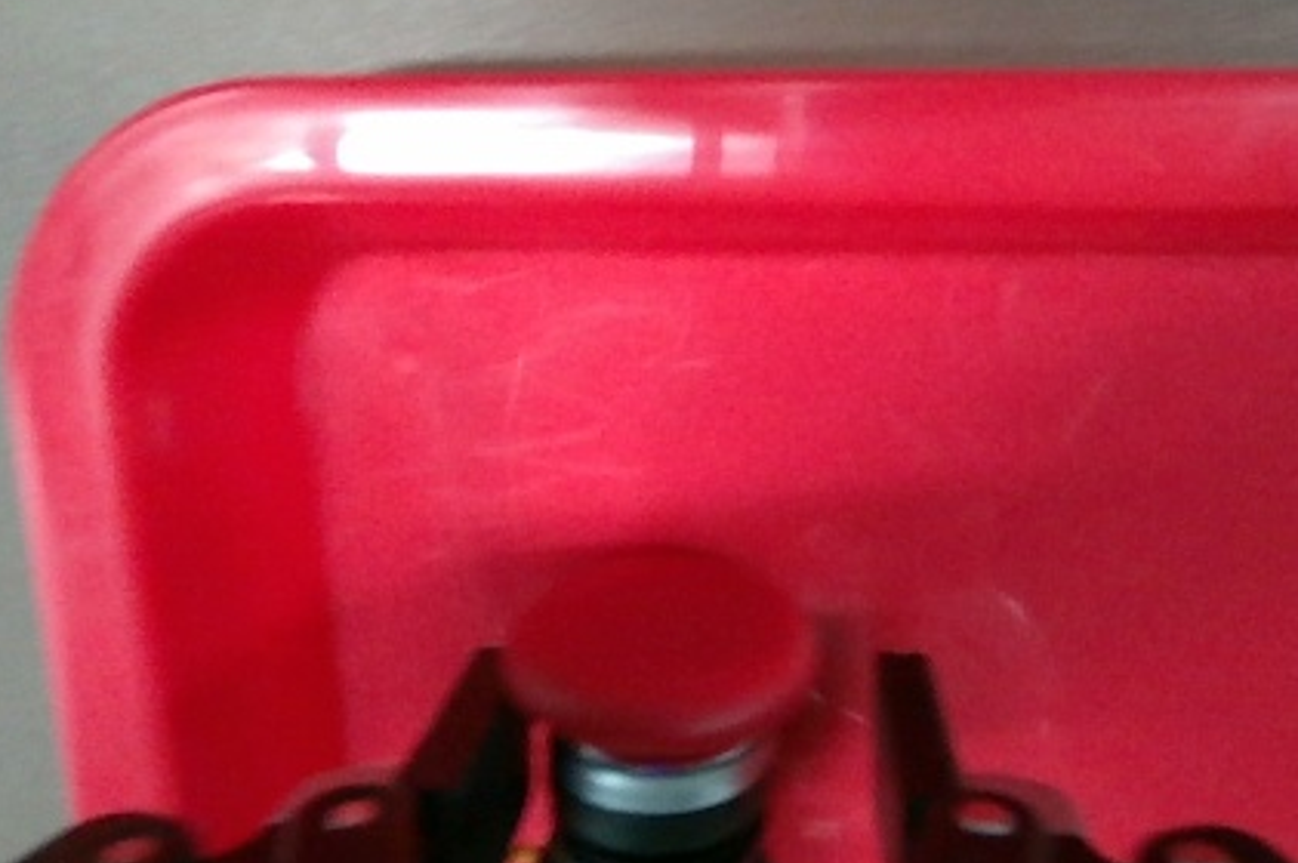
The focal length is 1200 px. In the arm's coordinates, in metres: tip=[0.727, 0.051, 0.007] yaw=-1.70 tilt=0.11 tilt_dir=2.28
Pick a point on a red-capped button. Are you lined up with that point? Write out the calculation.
Red-capped button: at (658, 651)
Where the gripper would land: (699, 760)
Offset right in the picture ≈ -0.001 m
Offset up in the picture ≈ 0.025 m
Picture right, in the arm's axes = (cos(yaw), sin(yaw)) = (cos(-1.70), sin(-1.70)) = (-0.129, -0.992)
Picture up, in the arm's axes = (-sin(yaw), cos(yaw)) = (0.992, -0.129)
Move = offset right × picture right + offset up × picture up = -0.001 × (-0.129, -0.992) + 0.025 × (0.992, -0.129) = (0.025, -0.002) m
Target = tip + move = (0.727, 0.051) + (0.025, -0.002) = (0.752, 0.049) m
Length of the move = √(0.025² + (-0.002)²) = 0.025 m
Lined up (within 0.02 m)? 0.025 ≥ 0.02, so no
